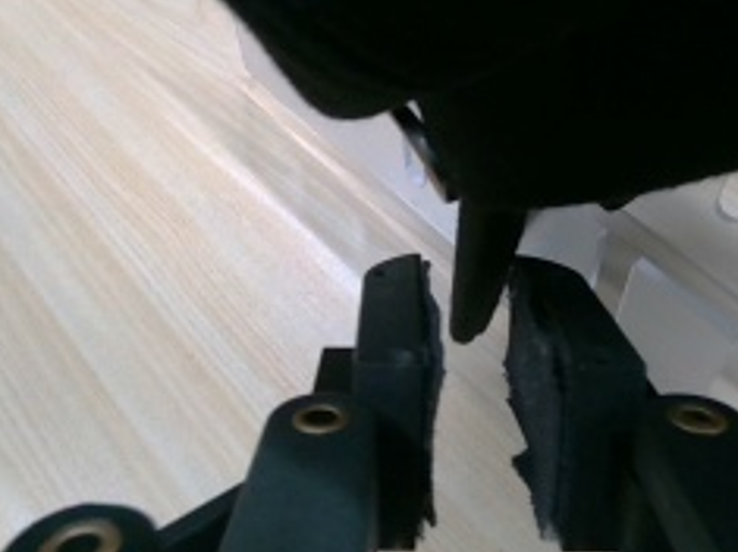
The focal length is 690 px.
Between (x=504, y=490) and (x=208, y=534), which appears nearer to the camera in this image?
(x=208, y=534)

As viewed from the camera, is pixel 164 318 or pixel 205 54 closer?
pixel 164 318

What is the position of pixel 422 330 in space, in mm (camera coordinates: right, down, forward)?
(7, 7, 83)

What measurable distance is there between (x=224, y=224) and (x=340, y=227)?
43mm

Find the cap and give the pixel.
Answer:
(689, 23)

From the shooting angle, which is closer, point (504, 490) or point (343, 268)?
point (504, 490)

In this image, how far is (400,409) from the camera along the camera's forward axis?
0.251 ft

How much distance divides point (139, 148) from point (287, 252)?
0.272 ft

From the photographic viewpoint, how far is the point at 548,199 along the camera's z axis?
80 millimetres

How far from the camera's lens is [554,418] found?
3.03 inches

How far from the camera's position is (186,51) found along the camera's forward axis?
313 millimetres

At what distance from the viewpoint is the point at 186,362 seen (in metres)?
0.227

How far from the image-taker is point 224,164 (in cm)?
27.3

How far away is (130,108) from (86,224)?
62mm

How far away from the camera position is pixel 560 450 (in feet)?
0.247

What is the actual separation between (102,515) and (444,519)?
0.149m

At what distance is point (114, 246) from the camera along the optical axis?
25.5cm

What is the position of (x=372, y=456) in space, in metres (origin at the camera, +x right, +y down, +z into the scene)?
(0.000, 0.018, 0.067)
